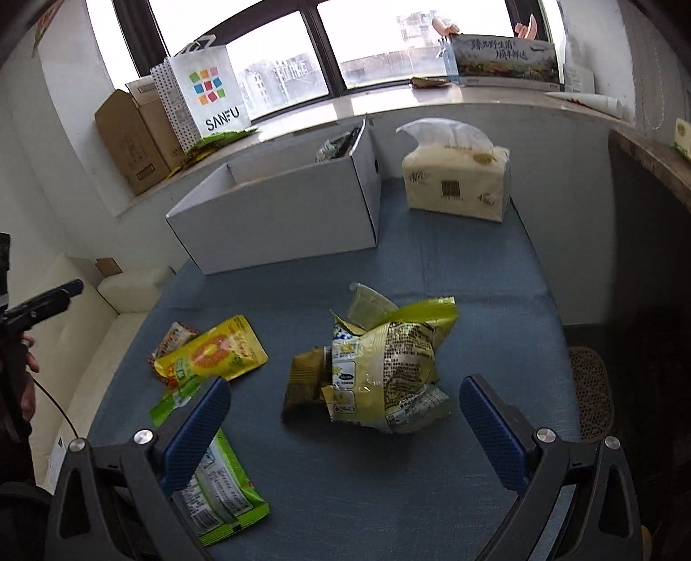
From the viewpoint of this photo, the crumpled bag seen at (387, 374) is 6.1 inches away.
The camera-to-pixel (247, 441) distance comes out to 7.7 inches.
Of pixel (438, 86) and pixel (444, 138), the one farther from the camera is pixel (438, 86).
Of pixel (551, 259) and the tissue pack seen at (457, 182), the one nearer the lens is the tissue pack seen at (457, 182).
